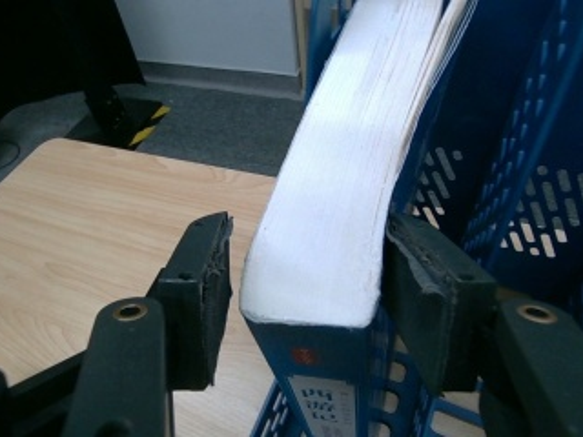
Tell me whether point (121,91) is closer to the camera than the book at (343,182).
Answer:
No
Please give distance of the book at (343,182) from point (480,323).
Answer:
Estimated: 1.6 inches.
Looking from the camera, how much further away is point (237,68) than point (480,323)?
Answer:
Point (237,68) is farther by 60.0 inches.
